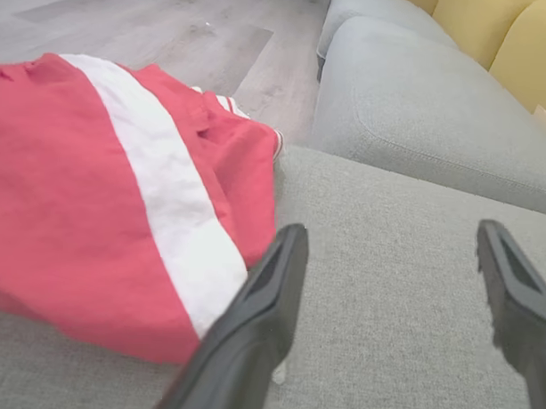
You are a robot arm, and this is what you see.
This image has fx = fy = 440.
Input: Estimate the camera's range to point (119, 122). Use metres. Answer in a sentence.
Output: I'd estimate 0.274 m.
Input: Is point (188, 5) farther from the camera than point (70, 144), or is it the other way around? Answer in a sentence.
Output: Point (188, 5), it's more distant.
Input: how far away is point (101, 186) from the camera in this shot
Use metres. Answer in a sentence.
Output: I'd say 0.244 m.
